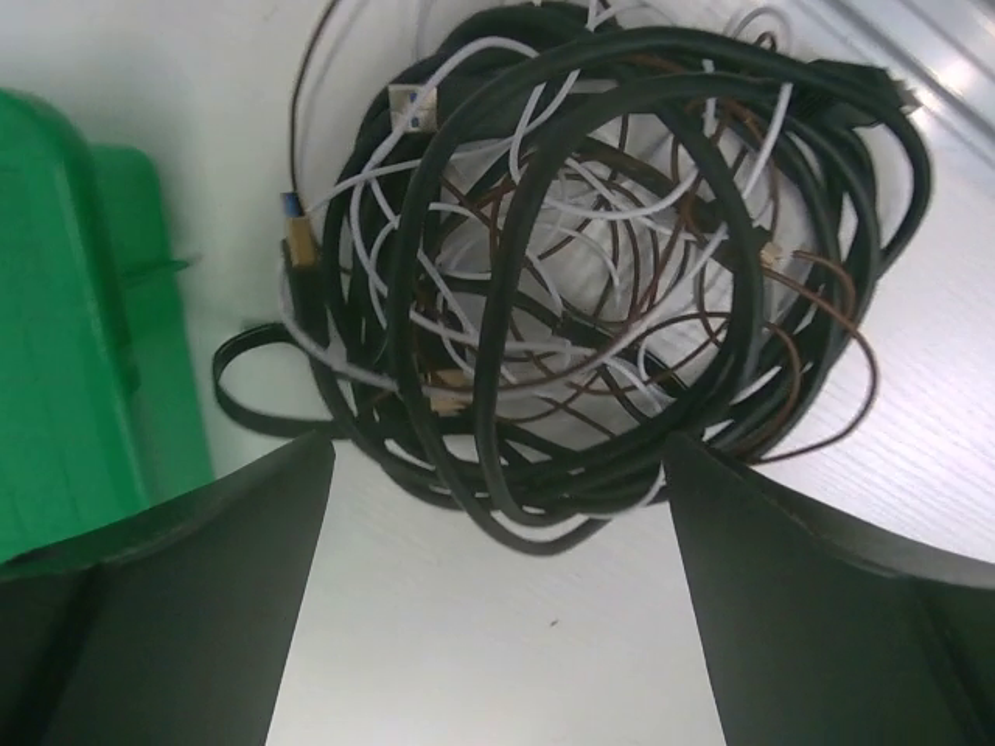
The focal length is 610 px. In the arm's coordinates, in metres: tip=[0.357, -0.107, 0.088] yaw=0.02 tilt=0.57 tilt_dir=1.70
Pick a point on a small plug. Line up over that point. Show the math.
Small plug: at (299, 257)
Spot straight below the gripper: (502, 432)
Gap right in the picture ≈ -0.072 m
Gap up in the picture ≈ 0.036 m
Picture right, in the arm's axes = (cos(yaw), sin(yaw)) = (cos(0.02), sin(0.02)) = (1.000, 0.020)
Picture up, in the arm's axes = (-sin(yaw), cos(yaw)) = (-0.020, 1.000)
Move = gap right × picture right + gap up × picture up = -0.072 × (1.000, 0.020) + 0.036 × (-0.020, 1.000) = (-0.073, 0.035) m
New position = tip + move = (0.357, -0.107) + (-0.073, 0.035) = (0.284, -0.072) m
Distance to move = √((-0.073)² + 0.035²) = 0.081 m
Lined up already (within 0.02 m)? 0.081 ≥ 0.02, so no
